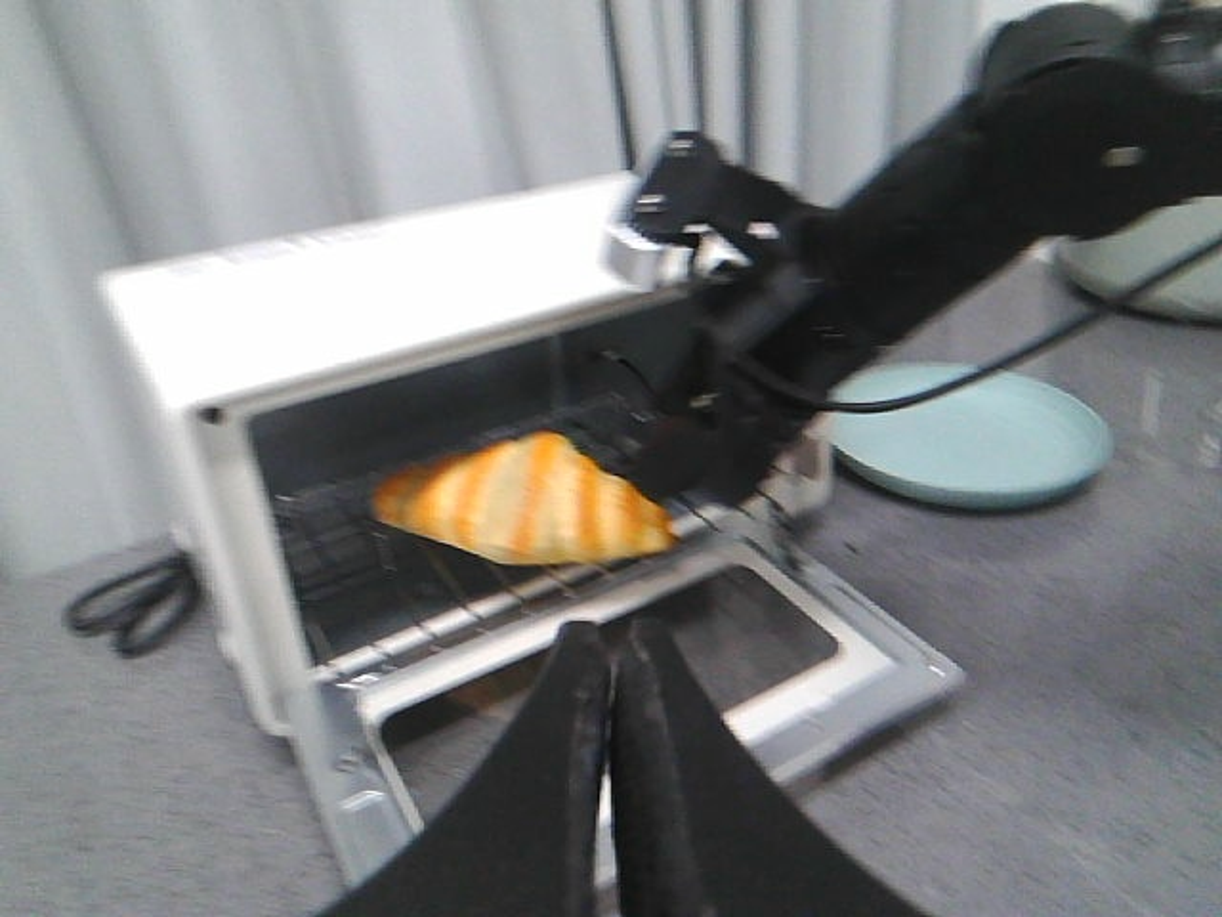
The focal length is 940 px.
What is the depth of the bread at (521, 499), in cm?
48.9
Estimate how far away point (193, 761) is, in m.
0.465
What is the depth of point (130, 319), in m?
0.445
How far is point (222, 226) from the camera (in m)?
0.606
